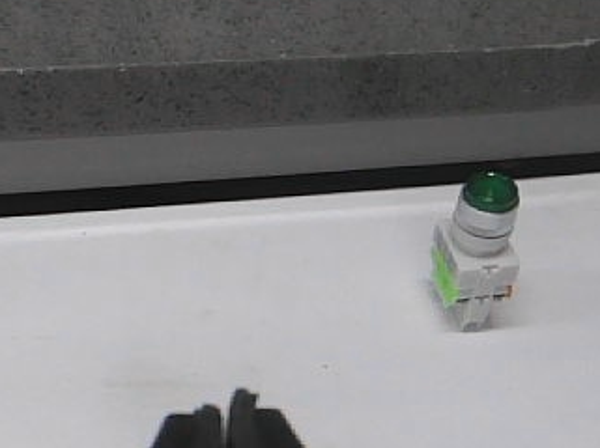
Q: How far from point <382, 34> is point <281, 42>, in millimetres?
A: Best guess: 54 mm.
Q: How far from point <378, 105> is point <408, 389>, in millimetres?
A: Best guess: 153 mm.
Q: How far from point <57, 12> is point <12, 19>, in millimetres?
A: Best guess: 24 mm.
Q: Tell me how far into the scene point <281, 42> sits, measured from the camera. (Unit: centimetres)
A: 47.3 cm from the camera.
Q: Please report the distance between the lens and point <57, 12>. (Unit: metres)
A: Close to 0.476 m.
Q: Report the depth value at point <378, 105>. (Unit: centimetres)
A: About 49.4 cm from the camera.
